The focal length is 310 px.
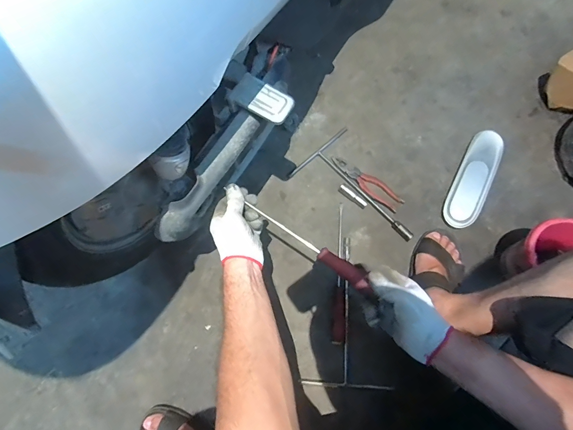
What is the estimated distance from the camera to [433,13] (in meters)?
0.92

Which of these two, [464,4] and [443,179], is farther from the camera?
[464,4]

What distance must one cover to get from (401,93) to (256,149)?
0.49m

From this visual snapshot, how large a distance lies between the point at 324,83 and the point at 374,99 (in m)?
0.14

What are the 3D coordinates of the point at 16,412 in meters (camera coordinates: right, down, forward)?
(-0.562, 0.410, 0.646)

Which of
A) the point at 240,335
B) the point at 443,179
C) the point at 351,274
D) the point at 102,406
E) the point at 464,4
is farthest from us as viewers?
the point at 464,4

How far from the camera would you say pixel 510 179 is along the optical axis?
0.77 meters

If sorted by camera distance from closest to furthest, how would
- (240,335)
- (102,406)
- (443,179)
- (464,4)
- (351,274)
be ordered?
(240,335)
(351,274)
(102,406)
(443,179)
(464,4)

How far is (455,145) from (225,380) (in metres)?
0.76

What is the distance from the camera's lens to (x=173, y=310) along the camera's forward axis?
2.243 ft

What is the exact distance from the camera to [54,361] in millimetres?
661

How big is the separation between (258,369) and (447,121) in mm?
768

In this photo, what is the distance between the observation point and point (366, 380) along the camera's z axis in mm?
633

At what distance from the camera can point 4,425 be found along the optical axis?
63.7cm

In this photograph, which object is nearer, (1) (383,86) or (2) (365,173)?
(2) (365,173)

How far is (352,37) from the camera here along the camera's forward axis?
2.864 ft

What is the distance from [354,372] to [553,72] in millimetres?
894

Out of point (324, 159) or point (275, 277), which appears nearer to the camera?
point (275, 277)

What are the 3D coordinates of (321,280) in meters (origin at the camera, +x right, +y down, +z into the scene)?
(0.077, 0.145, 0.683)

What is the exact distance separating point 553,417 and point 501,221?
51.8 centimetres

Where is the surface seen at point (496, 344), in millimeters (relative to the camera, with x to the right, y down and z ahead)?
(324, 200, 480)

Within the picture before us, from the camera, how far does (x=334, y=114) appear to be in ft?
2.68

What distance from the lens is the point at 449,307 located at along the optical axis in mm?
522
